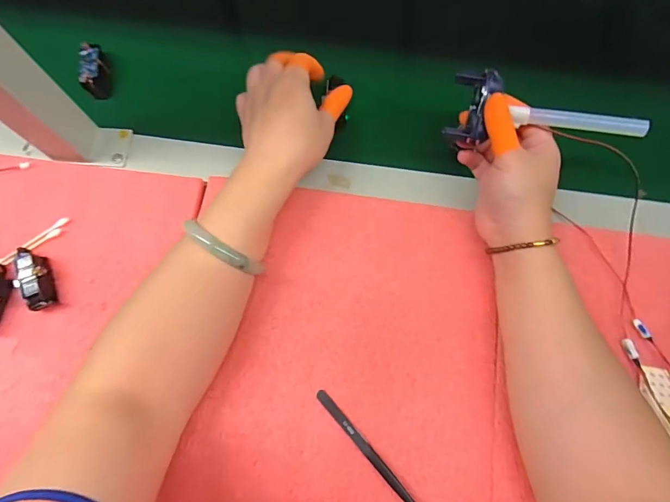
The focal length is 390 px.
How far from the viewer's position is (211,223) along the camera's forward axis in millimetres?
288

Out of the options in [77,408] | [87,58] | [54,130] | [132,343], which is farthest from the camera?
[87,58]

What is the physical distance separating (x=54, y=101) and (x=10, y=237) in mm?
124

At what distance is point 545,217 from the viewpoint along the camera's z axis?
29.4 centimetres

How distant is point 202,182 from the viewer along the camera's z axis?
0.362 m

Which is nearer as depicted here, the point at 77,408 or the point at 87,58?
the point at 77,408

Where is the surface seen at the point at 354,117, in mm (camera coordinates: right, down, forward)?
(39, -267, 787)

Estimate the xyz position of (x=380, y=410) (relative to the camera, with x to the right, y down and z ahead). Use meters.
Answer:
(0.036, 0.127, 0.312)

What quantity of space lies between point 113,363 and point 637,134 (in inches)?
15.65

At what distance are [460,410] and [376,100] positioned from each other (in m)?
0.605

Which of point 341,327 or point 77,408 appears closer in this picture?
point 77,408

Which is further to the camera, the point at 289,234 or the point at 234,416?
the point at 289,234

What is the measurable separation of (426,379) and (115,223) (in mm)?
299

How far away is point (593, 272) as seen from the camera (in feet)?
1.117

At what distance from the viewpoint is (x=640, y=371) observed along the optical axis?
31.3cm

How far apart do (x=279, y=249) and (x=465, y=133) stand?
0.182 metres

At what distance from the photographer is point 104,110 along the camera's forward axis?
71.5 cm

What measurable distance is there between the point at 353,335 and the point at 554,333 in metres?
0.149

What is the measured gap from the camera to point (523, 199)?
0.289 m

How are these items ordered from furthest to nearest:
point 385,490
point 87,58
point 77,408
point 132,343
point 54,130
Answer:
point 87,58 → point 54,130 → point 385,490 → point 132,343 → point 77,408

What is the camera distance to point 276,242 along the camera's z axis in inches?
13.63

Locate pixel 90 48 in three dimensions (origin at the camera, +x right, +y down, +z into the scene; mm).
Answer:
(-246, -203, 394)

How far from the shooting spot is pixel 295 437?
0.306m
